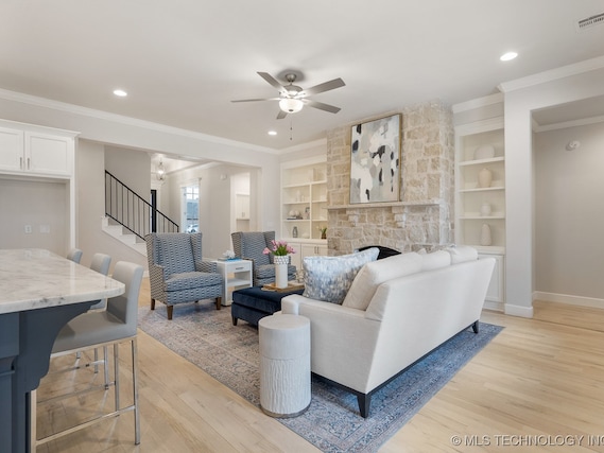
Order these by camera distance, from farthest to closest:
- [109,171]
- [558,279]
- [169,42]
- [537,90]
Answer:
1. [109,171]
2. [558,279]
3. [537,90]
4. [169,42]

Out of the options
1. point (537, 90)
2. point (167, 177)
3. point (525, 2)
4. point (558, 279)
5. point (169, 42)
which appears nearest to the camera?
point (525, 2)

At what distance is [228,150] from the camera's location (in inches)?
259

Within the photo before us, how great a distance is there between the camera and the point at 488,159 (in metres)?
4.41

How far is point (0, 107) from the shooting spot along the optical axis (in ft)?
13.3

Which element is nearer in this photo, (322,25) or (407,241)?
(322,25)

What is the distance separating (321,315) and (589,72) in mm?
3975

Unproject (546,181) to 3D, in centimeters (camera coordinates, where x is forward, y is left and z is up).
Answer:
(475, -362, 66)

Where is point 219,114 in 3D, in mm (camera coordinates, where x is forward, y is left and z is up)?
(4983, 1281, 1741)

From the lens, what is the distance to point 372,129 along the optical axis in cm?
514

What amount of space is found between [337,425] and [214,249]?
299 inches

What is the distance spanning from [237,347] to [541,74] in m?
4.48

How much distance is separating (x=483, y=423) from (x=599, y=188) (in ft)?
13.8

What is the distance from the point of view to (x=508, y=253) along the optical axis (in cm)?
400

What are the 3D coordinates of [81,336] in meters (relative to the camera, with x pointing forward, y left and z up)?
(1.60, 1.09, -0.55)

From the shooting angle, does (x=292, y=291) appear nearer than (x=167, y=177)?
Yes

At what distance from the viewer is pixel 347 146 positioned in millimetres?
5551

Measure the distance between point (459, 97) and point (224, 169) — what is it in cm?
602

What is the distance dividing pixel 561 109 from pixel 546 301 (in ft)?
8.85

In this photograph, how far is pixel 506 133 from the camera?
4007 mm

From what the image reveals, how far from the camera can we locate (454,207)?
4.76 metres

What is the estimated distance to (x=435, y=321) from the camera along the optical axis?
2421mm

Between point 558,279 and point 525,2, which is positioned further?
point 558,279
